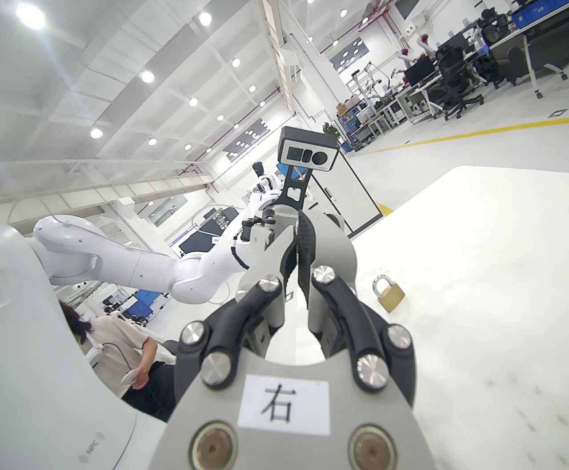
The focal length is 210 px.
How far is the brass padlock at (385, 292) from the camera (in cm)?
36.1
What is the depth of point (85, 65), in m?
2.457
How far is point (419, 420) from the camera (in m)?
0.212
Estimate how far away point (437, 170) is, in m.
2.396
